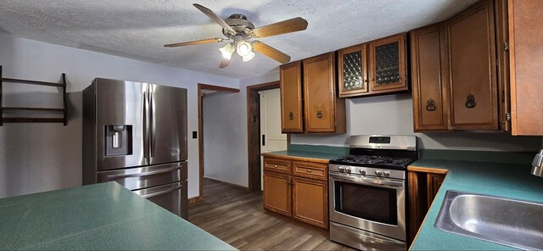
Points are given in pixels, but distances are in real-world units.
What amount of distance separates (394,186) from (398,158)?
0.44m

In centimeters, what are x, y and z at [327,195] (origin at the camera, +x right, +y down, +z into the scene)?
(59, 73, 237)

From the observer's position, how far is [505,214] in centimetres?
102

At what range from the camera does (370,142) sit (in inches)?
102

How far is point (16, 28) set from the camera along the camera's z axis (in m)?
2.04

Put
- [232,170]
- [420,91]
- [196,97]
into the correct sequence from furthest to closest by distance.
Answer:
[232,170]
[196,97]
[420,91]

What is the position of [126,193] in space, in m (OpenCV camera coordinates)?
(-0.76, 0.36, 1.20)

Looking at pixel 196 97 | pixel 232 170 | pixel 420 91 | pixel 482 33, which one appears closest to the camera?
pixel 482 33

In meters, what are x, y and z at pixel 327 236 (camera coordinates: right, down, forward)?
(0.60, 1.17, 2.42)

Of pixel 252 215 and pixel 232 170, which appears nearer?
pixel 252 215

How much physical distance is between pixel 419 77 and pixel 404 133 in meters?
0.65

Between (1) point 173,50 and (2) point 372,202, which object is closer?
(2) point 372,202

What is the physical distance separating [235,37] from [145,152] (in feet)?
4.92

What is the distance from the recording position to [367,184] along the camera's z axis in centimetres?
209

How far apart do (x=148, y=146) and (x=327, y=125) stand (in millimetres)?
1991

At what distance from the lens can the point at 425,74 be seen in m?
2.03

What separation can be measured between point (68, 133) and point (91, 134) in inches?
21.9

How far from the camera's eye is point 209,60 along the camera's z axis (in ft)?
9.94

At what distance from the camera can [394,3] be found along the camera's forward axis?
168 cm

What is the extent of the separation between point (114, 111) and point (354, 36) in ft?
7.98

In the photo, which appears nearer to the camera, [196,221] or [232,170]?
[196,221]

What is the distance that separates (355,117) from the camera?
2.82 m

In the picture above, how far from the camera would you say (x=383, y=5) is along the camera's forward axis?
67.0 inches
